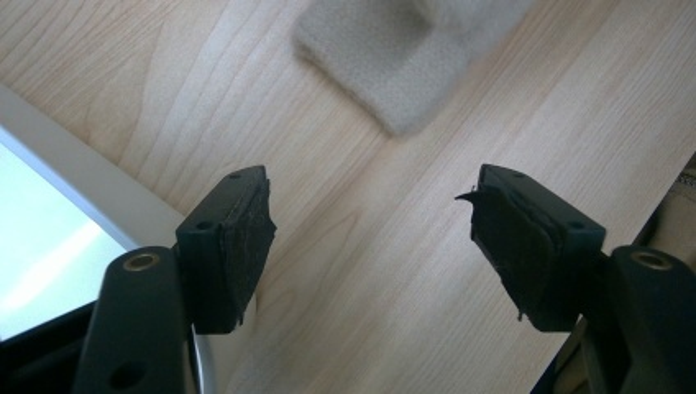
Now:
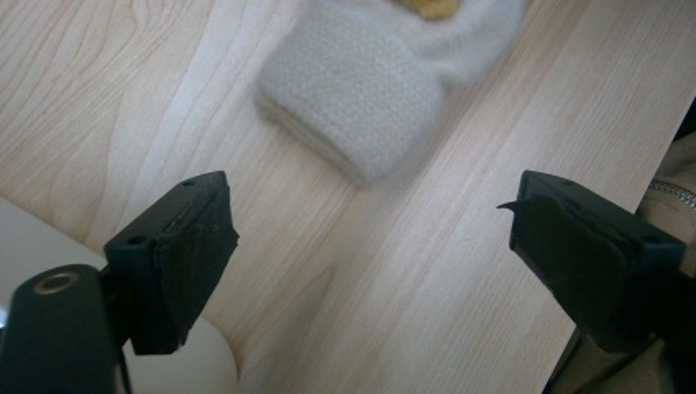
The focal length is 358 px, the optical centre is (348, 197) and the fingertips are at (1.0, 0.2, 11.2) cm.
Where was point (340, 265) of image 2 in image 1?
[365, 211]
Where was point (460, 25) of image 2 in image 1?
out of view
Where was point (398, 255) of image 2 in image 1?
[423, 207]
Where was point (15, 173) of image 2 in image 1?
[56, 92]
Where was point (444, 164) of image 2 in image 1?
[476, 121]
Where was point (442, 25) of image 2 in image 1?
out of view
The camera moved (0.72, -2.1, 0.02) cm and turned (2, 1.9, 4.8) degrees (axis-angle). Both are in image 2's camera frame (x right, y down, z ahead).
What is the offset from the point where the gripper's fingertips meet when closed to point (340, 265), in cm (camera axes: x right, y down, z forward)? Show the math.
Match in image 1: (365, 211)
Lens distortion: small
Without the rotation = (365, 211) rotated by (-2, -1.9, -4.8) degrees = (355, 223)
Parallax in y = 223 − 265 = -42 px
Pixels from centre = 223 − 197 = 26 px
Depth = (focal length × move down − pixels from centre × move ahead) ÷ parallax = (358 × (-2.1) − 26 × 0.02) ÷ (-42) = (-751.8 − 0.52) ÷ (-42) = -752.32 ÷ (-42) = 17.9 cm
Right of the camera = (x − centre x) × depth ÷ focal length = (340 − 348) × 17.9 ÷ 358 = -0.4 cm
Down from the camera = (y − centre y) × depth ÷ focal length = (265 − 197) × 17.9 ÷ 358 = 3.4 cm
From the fingertips = (right, down, depth) − fingertips = (-0.4, 3.4, 17.9) − (1.0, 0.2, 11.2) = (-1.4, 3.2, 6.7) cm
Between the fingers? no
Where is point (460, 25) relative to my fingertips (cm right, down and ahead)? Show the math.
Match in image 1: out of view, so can't triangulate
Depth ≈ 15.0 cm
Right of the camera = (x − centre x) × depth ÷ focal length = (460 − 348) × 15.0 ÷ 358 = 4.7 cm
Down from the camera = (y − centre y) × depth ÷ focal length = (25 − 197) × 15.0 ÷ 358 = -7.2 cm
From the fingertips = (right, down, depth) − fingertips = (4.7, -7.2, 15.0) − (1.0, 0.2, 11.2) = (3.7, -7.4, 3.8) cm
Between the fingers? no
